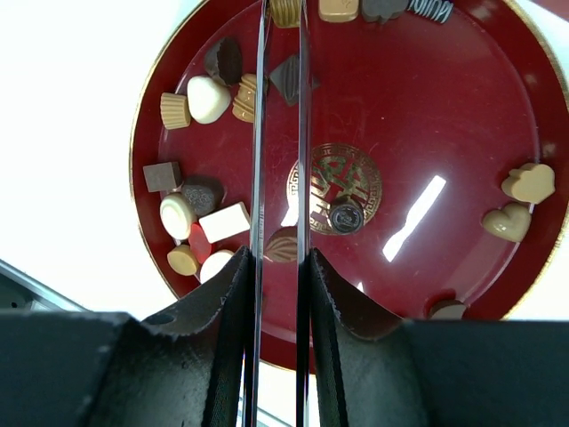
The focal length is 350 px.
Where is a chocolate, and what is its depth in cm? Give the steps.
Position in the image: (224, 61)
Edges: (204, 61), (242, 61)
Span in the image = 242 - 204 = 38 px
Actual span ≈ 2.7 cm
Depth = focal length · actual span / span in the image = 350 · 2.7 / 38 = 24.9 cm
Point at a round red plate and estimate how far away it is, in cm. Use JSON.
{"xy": [428, 108], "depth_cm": 23.4}
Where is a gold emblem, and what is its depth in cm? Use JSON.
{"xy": [344, 171], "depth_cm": 25.4}
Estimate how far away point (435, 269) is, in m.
0.27
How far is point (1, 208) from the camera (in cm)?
31.4
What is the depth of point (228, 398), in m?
0.08
